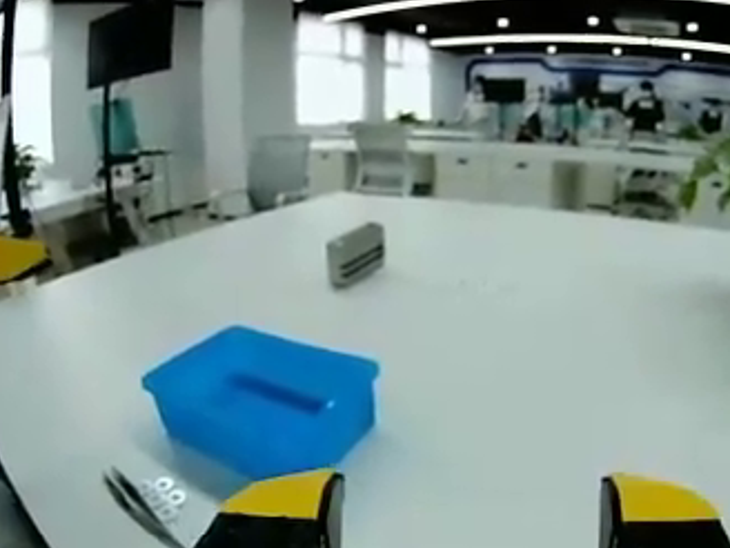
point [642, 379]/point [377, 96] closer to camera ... point [642, 379]
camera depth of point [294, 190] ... 111 inches
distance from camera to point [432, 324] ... 22 inches
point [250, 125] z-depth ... 164 inches
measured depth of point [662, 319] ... 19 inches
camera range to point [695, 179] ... 20 inches
